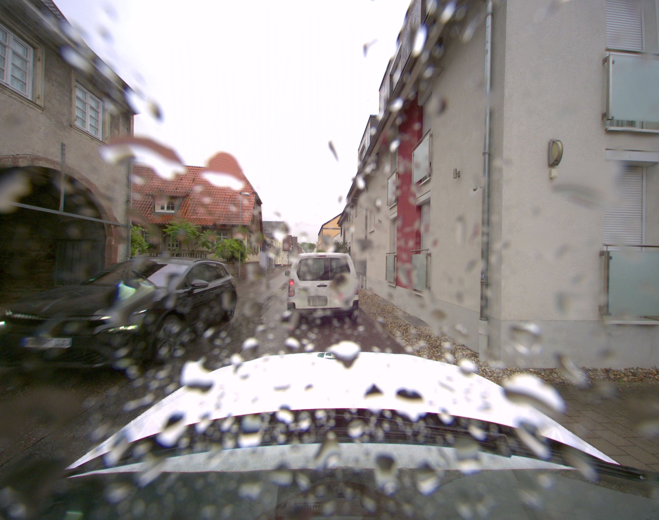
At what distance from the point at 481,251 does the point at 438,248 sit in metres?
1.68

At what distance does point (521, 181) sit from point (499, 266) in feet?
4.24

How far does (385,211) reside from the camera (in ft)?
33.0

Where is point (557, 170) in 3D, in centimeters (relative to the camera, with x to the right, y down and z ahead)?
(339, -132, 374)

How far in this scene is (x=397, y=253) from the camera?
840cm

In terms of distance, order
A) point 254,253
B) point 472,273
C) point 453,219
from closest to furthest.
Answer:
point 472,273 < point 453,219 < point 254,253

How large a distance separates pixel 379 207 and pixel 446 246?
6.29 meters

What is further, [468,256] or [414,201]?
[414,201]

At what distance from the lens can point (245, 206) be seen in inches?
805

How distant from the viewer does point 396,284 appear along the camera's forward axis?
846cm

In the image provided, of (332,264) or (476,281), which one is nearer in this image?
(476,281)

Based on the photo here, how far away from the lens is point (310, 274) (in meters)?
5.90

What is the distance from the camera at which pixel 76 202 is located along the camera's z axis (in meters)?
8.18

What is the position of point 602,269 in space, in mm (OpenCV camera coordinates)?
(3976, 159, 3652)

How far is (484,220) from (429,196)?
2.34 m

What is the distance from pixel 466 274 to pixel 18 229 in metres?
13.3

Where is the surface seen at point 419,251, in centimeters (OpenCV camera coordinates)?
(238, -19, 687)

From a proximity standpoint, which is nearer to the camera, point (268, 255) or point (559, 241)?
point (559, 241)

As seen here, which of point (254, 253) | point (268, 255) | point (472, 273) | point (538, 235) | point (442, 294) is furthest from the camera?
point (268, 255)

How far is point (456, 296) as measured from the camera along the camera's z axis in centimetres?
477

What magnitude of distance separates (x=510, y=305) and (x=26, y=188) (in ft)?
45.2

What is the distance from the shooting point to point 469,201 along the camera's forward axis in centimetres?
442

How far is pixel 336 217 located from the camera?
2149 inches
